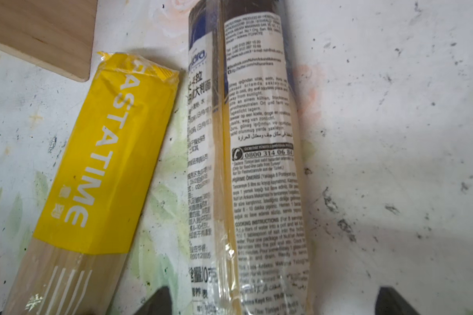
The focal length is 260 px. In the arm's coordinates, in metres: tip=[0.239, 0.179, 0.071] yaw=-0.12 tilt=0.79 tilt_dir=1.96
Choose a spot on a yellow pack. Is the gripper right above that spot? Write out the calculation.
Yellow pack: pixel (100, 186)
Where the gripper would land: (307, 277)
Error right in the image ≈ -0.155 m
Error up in the image ≈ 0.046 m
Image right, in the arm's axes = (cos(yaw), sin(yaw)) = (cos(-0.12), sin(-0.12)) = (0.993, -0.120)
Image up, in the arm's axes = (-sin(yaw), cos(yaw)) = (0.120, 0.993)
Move = error right * image right + error up * image up = -0.155 * (0.993, -0.120) + 0.046 * (0.120, 0.993) = (-0.148, 0.064) m
New position = tip + move = (0.239, 0.179) + (-0.148, 0.064) = (0.091, 0.243) m
Length of the move = sqrt((-0.148)^2 + 0.064^2) = 0.161 m
Lined up (within 0.02 m)? 0.161 >= 0.02, so no
